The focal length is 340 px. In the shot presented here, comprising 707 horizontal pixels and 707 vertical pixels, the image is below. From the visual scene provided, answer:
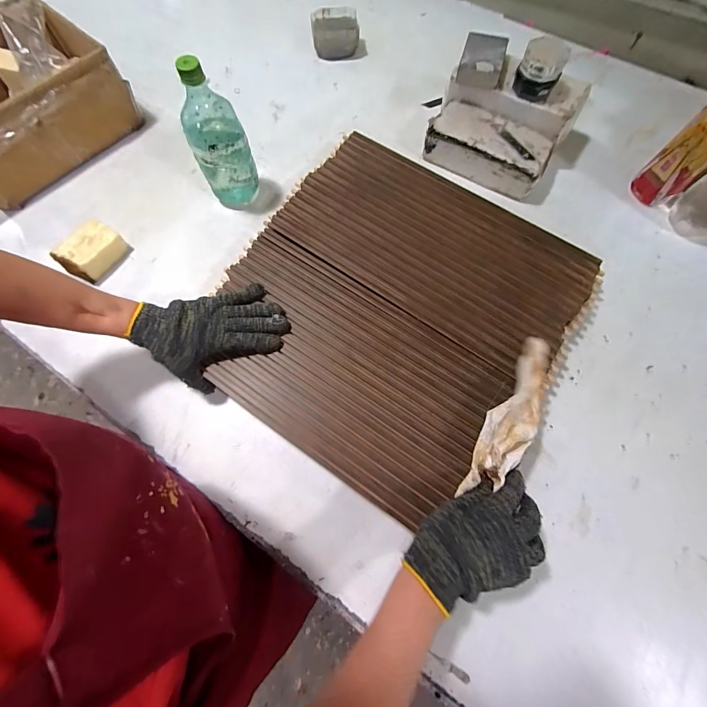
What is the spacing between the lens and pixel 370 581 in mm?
408

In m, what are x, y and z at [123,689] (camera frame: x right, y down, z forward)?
(-0.112, 0.164, 0.165)

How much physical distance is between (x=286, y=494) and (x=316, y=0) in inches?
45.97

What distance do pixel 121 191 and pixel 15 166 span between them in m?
0.157

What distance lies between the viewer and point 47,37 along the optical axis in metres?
0.624

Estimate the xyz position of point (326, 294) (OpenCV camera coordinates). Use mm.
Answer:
(-39, -85, 490)

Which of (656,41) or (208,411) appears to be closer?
(208,411)

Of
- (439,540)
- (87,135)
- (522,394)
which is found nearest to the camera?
(439,540)

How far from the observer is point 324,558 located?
41.8 cm

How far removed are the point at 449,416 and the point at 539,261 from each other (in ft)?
0.923

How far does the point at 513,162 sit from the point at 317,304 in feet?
1.364

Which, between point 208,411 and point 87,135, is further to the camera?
point 87,135

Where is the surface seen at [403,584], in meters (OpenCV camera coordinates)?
(0.050, 0.229, 0.335)

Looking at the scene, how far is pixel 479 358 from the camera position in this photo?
1.500ft

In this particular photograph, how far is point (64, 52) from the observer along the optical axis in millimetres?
630

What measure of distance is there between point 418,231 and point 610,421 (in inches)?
15.43

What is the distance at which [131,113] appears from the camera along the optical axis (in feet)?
2.180

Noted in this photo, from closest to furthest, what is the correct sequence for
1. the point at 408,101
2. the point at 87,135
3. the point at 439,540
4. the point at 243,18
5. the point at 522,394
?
the point at 439,540 → the point at 522,394 → the point at 87,135 → the point at 408,101 → the point at 243,18

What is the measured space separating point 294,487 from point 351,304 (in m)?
0.261

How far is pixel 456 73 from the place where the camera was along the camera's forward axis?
591 millimetres

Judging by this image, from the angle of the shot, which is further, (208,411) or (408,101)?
(408,101)

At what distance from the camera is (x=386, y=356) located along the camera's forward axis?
18.10 inches

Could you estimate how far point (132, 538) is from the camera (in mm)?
221
